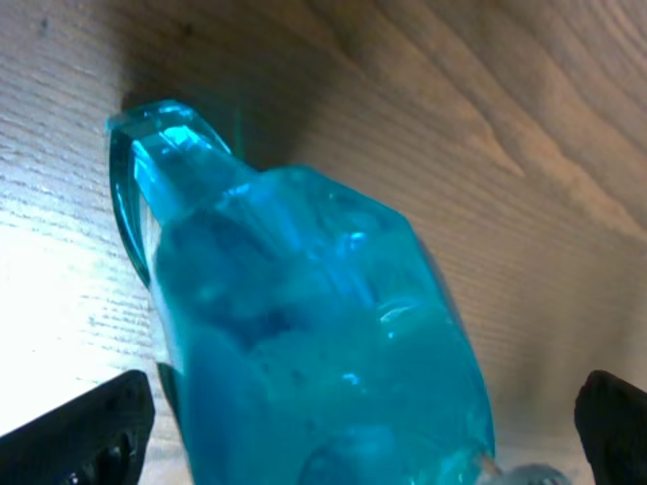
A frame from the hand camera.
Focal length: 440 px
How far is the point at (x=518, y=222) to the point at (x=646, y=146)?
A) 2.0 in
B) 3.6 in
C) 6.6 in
B
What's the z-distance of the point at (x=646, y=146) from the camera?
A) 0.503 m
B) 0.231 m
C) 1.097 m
B
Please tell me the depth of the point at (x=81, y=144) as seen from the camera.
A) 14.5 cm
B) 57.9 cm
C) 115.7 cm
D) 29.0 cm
A
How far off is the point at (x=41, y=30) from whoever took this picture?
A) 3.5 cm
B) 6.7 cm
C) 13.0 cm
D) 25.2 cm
C
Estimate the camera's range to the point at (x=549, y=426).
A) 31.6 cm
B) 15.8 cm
A
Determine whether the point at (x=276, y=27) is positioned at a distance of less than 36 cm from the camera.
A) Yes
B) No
A
